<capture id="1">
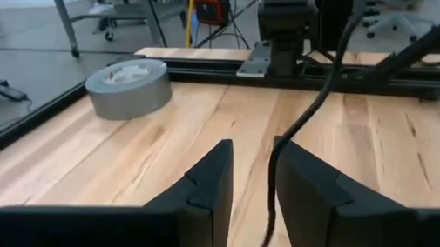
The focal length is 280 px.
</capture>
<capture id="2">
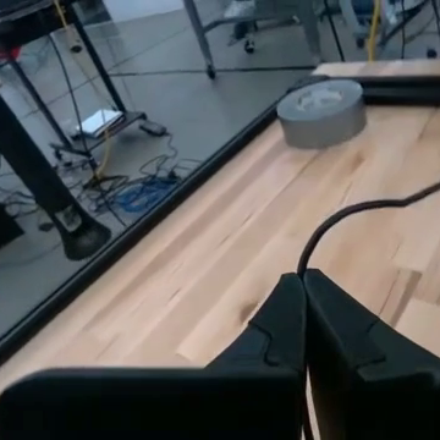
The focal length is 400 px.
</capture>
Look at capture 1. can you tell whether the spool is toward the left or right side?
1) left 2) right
1
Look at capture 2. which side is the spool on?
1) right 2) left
1
